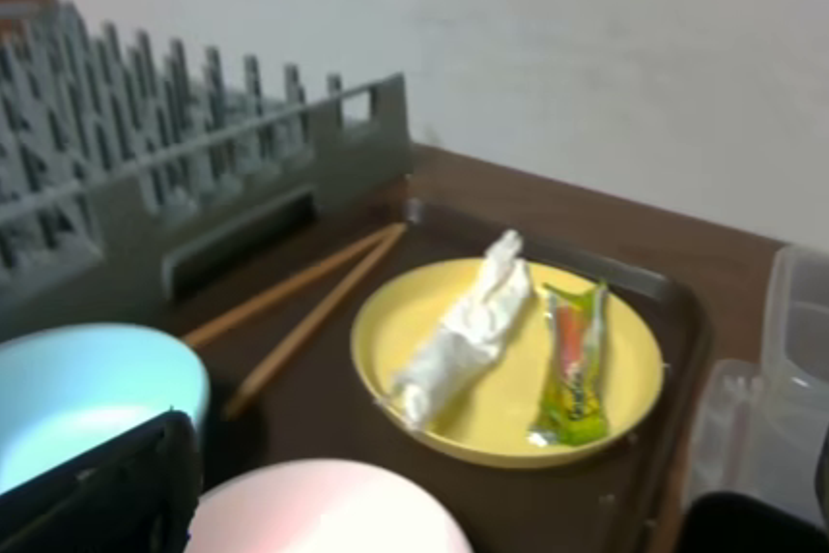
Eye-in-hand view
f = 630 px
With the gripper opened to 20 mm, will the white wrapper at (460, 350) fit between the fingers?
No
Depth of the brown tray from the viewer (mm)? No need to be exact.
~294 mm
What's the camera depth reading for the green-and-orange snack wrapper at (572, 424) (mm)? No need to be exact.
~335 mm
